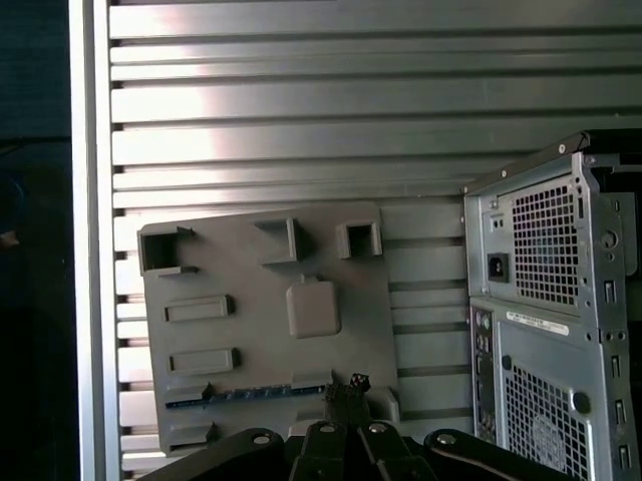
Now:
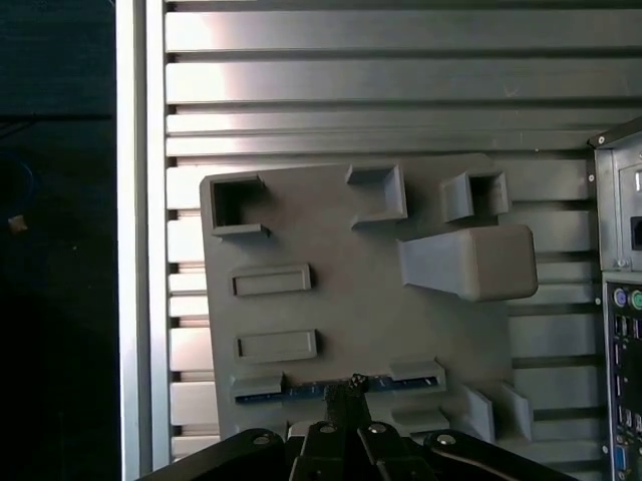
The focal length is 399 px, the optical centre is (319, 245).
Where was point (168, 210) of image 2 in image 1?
[115, 252]
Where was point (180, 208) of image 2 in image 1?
[126, 250]
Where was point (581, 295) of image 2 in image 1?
[459, 315]
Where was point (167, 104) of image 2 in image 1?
[113, 165]
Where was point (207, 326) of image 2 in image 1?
[148, 345]
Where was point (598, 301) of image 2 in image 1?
[468, 321]
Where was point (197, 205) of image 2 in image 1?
[136, 249]
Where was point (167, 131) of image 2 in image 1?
[113, 187]
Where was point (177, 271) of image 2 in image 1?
[124, 300]
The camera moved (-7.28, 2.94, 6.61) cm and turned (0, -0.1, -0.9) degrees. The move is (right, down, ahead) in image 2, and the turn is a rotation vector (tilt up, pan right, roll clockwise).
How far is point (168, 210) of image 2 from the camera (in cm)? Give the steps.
In image 1: (115, 252)
Lens distortion: small
With the camera's turn undone = (115, 252) rotated by (0, 0.1, 0.9) degrees = (116, 249)
Shift in x = 116 - 168 = -52 px
Pixels from centre = 116 - 319 = -203 px
Depth = (focal length * move right - pixels from centre * move ahead) / shift = (399 * (-7.28) - (-203) * 6.61) / (-52) = (-2904.72 - (-1341.83)) / (-52) = -1562.89 / (-52) = 30.1 cm
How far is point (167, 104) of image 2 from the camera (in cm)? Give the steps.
In image 1: (113, 165)
Lens distortion: small
With the camera's turn undone = (113, 165) rotated by (0, 0.1, 0.9) degrees = (115, 162)
Shift in y = 162 - 104 = 58 px
Pixels from centre = 162 - 245 = -83 px
Depth = (focal length * move down - pixels from centre * move ahead) / shift = (399 * 2.94 - (-83) * 6.61) / 58 = (1173.06 - (-548.63)) / 58 = 1721.69 / 58 = 29.7 cm
